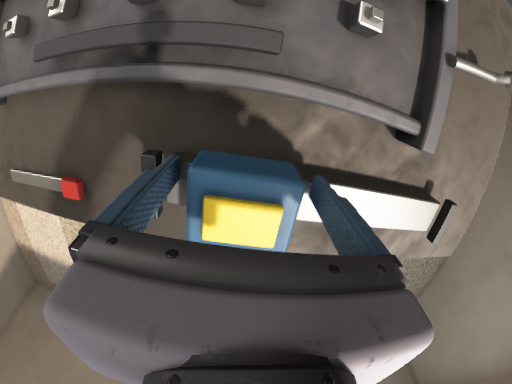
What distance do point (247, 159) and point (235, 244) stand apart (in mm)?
73

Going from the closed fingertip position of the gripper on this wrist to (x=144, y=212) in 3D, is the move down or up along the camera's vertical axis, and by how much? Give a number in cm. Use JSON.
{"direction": "down", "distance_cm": 2.8}

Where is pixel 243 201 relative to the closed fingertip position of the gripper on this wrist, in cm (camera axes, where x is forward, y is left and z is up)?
(-4.7, 0.0, -2.2)

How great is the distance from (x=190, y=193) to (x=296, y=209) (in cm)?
8.2

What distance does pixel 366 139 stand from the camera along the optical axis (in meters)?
0.23

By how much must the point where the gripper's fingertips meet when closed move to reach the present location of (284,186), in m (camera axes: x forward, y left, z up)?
(-0.047, -0.030, -0.011)

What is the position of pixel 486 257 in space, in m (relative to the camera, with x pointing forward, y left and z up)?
(1.050, -1.934, -0.550)

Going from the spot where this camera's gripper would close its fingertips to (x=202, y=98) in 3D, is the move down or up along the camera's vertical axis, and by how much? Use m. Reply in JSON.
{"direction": "up", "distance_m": 0.080}

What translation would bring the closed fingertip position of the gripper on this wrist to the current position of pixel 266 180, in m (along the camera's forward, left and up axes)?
(-0.049, -0.016, -0.007)

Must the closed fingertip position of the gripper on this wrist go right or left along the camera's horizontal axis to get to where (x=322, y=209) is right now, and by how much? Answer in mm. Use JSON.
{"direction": "right", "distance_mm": 65}

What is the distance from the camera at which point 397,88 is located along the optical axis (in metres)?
0.17

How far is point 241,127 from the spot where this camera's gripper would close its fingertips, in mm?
53

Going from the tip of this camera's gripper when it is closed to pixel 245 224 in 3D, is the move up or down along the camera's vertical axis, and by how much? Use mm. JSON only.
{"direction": "down", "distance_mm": 40}

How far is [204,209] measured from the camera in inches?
6.30

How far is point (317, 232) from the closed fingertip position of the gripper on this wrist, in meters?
0.14

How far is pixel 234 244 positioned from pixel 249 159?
7.4 centimetres

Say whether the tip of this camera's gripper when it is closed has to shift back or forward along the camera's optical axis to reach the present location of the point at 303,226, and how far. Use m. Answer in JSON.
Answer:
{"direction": "forward", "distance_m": 0.069}

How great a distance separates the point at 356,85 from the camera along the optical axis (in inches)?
6.87

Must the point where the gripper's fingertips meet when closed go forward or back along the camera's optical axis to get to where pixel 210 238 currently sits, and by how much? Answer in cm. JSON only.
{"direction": "back", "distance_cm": 3.6}

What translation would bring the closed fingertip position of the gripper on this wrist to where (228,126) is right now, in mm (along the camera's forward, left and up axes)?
(11, 20, 53)
